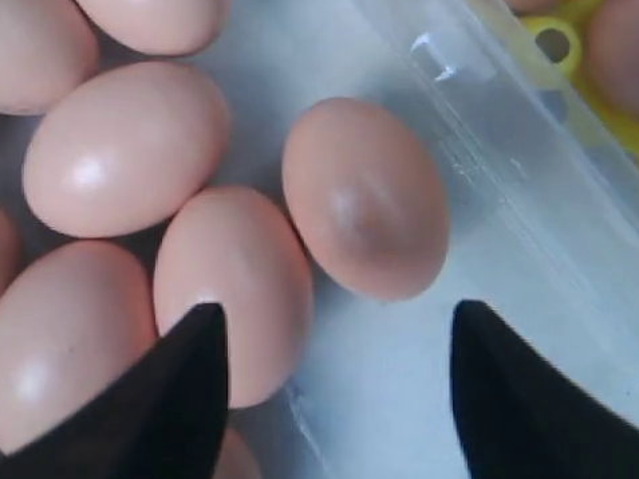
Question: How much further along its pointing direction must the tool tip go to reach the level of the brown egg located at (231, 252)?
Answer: 0.042 m

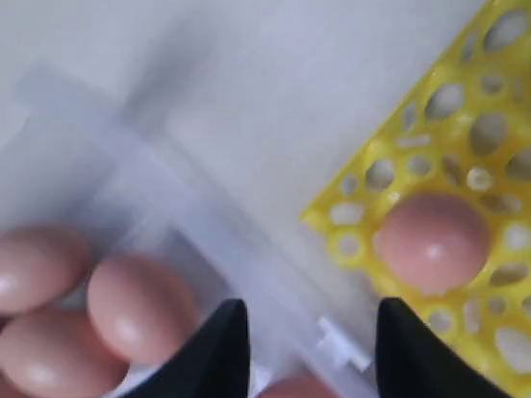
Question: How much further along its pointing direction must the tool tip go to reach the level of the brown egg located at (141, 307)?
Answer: 0.076 m

